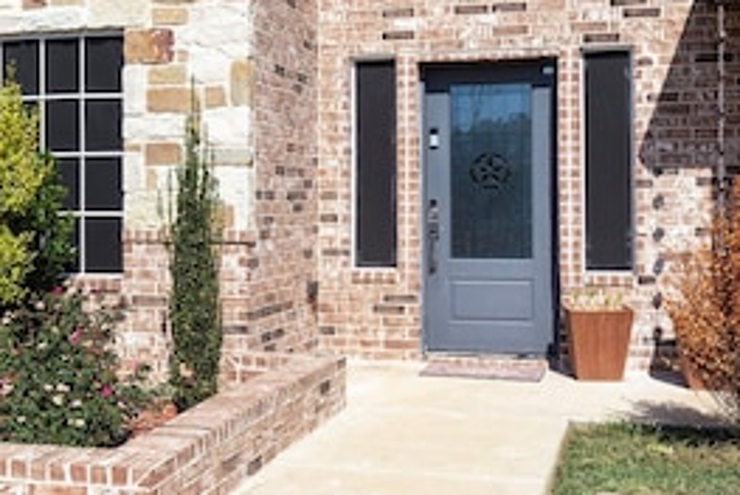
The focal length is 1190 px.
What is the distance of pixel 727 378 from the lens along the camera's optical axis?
7.29 meters

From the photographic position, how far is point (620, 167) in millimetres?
9676

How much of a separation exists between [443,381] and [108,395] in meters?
3.34

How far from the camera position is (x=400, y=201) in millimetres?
9942

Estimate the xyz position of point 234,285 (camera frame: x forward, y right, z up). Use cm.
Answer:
(823, -94, -26)

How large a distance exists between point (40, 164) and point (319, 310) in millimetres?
3137

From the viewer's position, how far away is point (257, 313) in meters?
8.41

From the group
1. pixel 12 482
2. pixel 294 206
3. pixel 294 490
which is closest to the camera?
pixel 12 482

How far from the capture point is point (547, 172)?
9.91 metres

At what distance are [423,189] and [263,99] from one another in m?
2.09

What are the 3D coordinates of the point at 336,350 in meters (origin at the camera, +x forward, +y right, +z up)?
(10.04, -0.29, -0.85)

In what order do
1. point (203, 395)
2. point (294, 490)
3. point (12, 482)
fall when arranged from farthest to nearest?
point (203, 395) → point (294, 490) → point (12, 482)

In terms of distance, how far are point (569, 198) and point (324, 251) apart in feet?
6.57

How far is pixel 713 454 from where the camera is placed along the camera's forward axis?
7.16 meters

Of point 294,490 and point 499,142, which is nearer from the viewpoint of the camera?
point 294,490

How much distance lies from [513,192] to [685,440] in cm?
303

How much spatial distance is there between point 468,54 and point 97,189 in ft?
10.7

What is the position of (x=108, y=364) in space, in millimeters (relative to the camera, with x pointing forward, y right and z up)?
(7439, -1657, -744)

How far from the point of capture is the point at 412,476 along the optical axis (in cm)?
633

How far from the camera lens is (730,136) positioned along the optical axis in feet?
31.2

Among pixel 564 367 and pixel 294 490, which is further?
pixel 564 367

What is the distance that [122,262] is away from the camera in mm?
8372
